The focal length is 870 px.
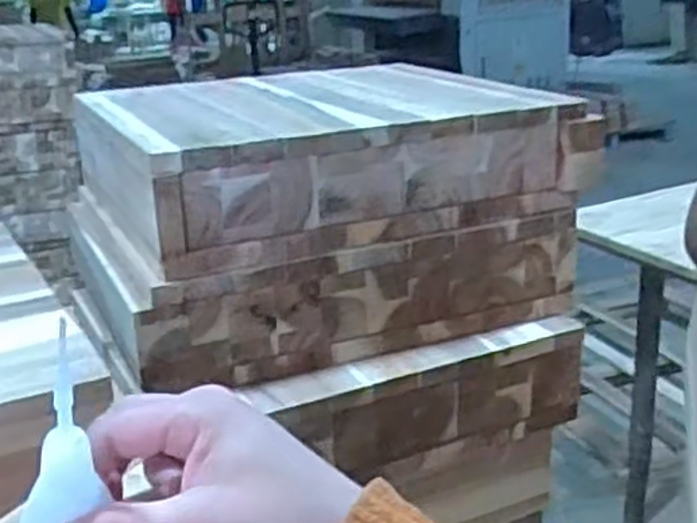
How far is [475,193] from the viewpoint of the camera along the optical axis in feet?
2.484

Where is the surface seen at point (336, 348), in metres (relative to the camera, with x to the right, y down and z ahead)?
(-0.010, 0.073, 0.732)

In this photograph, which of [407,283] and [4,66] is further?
[4,66]

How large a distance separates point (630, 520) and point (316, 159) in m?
1.915

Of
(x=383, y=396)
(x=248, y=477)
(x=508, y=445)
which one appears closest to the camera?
(x=248, y=477)

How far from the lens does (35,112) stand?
2.008 m

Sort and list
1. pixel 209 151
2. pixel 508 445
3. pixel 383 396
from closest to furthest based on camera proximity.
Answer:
pixel 209 151 < pixel 383 396 < pixel 508 445

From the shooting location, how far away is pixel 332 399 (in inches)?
27.41

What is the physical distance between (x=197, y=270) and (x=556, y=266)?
34.1 cm

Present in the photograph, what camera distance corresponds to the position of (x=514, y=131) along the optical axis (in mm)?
754

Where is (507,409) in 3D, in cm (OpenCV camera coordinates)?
(14.5, 13.5, 79.5)

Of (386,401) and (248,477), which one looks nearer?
(248,477)

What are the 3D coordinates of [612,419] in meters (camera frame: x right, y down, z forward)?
(0.774, 0.464, 2.557)

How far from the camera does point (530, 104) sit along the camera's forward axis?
76.3 centimetres

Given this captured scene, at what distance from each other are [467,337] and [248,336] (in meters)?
0.204

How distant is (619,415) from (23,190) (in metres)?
1.760

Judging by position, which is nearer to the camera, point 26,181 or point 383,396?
point 383,396

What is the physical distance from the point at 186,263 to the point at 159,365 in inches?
3.36

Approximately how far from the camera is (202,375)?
0.692 m

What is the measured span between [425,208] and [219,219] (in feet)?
0.587

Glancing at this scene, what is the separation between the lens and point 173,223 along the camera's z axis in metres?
0.646

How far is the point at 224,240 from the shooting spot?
675 millimetres

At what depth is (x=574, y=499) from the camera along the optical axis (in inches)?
101.66
